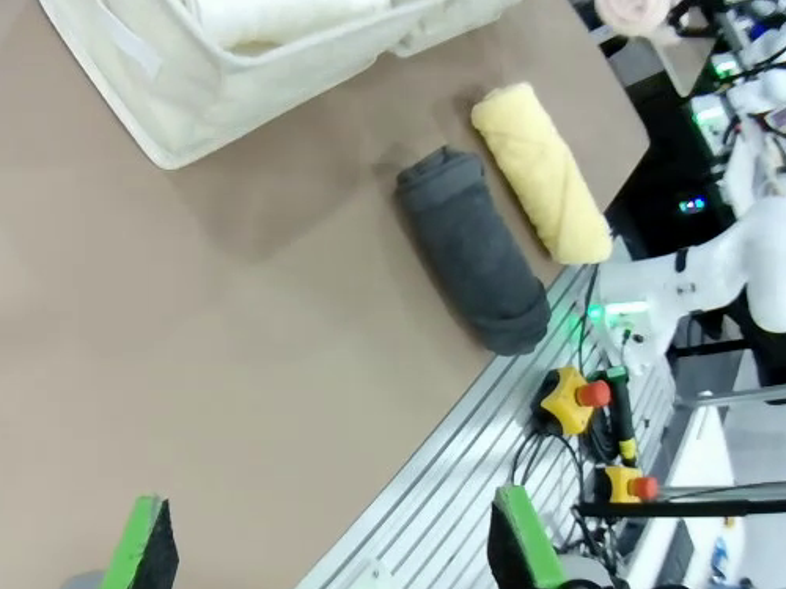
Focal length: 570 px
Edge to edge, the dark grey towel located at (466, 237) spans 77 mm.
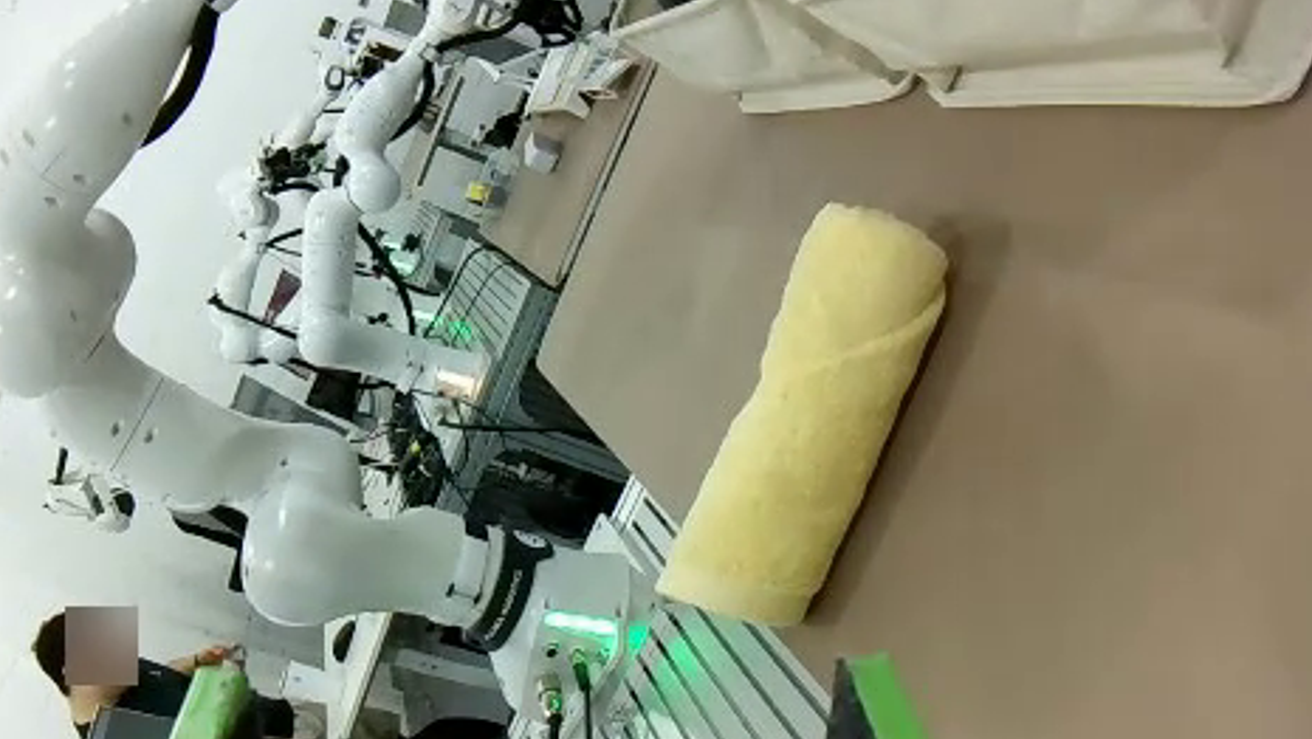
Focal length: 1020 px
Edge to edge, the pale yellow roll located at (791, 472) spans 67 mm.
